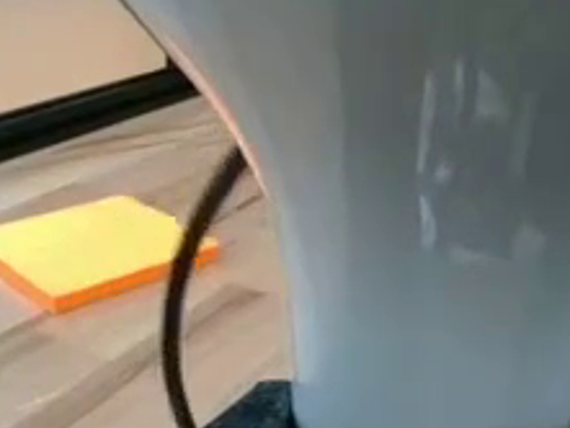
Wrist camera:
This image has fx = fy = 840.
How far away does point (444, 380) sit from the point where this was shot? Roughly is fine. 76 mm.
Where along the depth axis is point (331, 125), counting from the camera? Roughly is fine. 66 mm.
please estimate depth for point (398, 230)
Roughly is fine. 70 mm.
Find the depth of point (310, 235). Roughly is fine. 75 mm.
